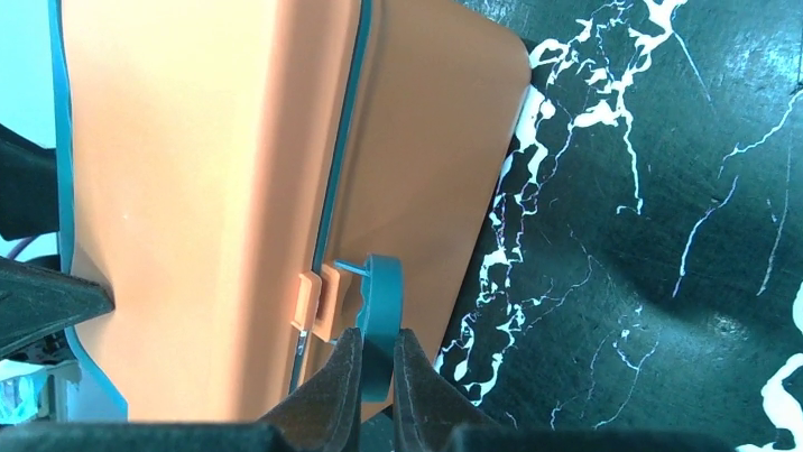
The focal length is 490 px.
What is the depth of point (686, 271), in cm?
20.6
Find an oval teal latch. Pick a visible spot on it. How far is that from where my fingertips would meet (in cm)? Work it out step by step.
Where the fingertips would meet: at (379, 336), depth ≈ 14.9 cm
Oval teal latch: at (382, 277), depth ≈ 14.3 cm
Ahead = object depth − fingertip depth = 14.3 − 14.9 = -0.6 cm
Right of the fingertips ≈ 0.1 cm
Down from the fingertips ≈ -1.8 cm
Straight-line distance = √(ahead² + right² + down²) = √((-0.6)² + 0.1² + (-1.8)²) = 1.9 cm
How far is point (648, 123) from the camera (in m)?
0.205
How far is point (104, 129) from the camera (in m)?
0.184
